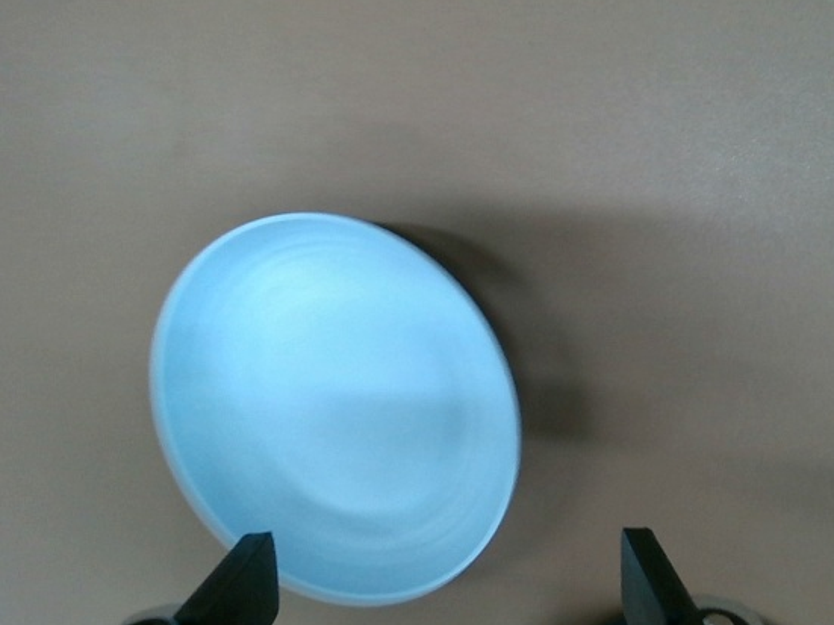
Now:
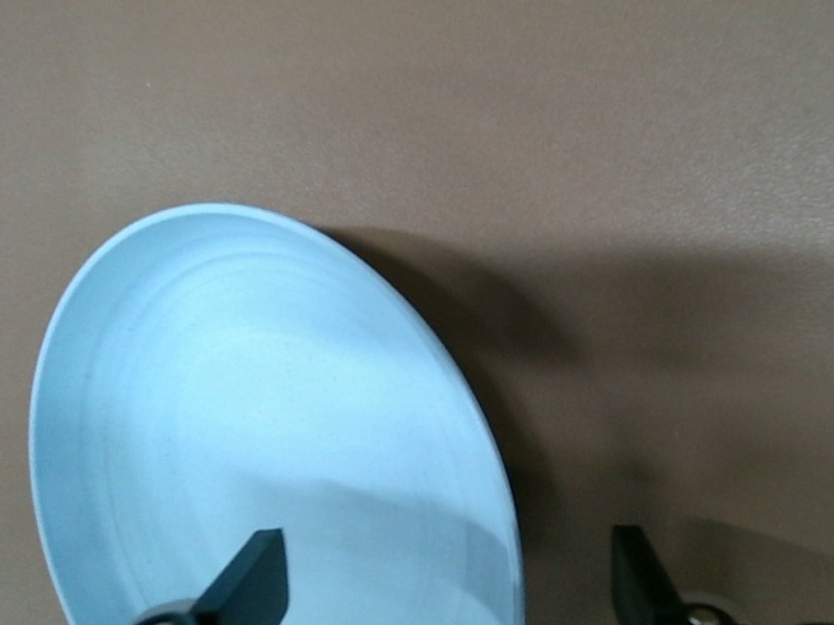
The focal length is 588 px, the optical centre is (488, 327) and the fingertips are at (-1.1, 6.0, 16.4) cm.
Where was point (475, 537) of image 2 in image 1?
[485, 417]
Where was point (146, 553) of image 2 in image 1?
[238, 439]
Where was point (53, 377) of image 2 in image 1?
[176, 327]
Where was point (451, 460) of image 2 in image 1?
[472, 371]
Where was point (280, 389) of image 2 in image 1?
[343, 330]
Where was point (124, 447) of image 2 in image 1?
[224, 370]
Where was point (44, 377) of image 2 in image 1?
[171, 328]
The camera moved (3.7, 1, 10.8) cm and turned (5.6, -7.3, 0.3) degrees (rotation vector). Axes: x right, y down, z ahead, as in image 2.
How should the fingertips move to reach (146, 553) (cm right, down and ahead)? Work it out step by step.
Match in image 1: (238, 439)
Lens distortion: small
With the camera's turn undone = (238, 439) rotated by (-5.6, 7.3, -0.3) degrees = (318, 495)
Disparity in x = 318 - 146 = 172 px
Pixels from centre = 318 - 488 = -170 px
Depth = (focal length × move right - pixels from centre × move ahead) / disparity = (588 × 3.7 - (-170) × 10.8) / 172 = (2175.6 - (-1836)) / 172 = 4011.6 / 172 = 23.3 cm
Right of the camera ≈ -13.7 cm
Down from the camera ≈ 9.1 cm
From the fingertips = (right, down, depth) - fingertips = (-13.7, 9.1, 23.3) - (-1.1, 6.0, 16.4) = (-12.6, 3.1, 6.9) cm
Between the fingers? no
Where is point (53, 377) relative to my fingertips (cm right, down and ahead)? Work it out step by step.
Match in image 1: (176, 327)
Lens distortion: small
With the camera's turn undone = (176, 327) rotated by (-5.6, 7.3, -0.3) degrees = (265, 384)
Disparity in x = 265 - 53 = 212 px
Pixels from centre = 265 - 488 = -223 px
Depth = (focal length × move right - pixels from centre × move ahead) / disparity = (588 × 3.7 - (-223) × 10.8) / 212 = (2175.6 - (-2408.4)) / 212 = 4584 / 212 = 21.6 cm
Right of the camera ≈ -16.2 cm
Down from the camera ≈ 1.9 cm
From the fingertips = (right, down, depth) - fingertips = (-16.2, 1.9, 21.6) - (-1.1, 6.0, 16.4) = (-15.1, -4.1, 5.2) cm
Between the fingers? no
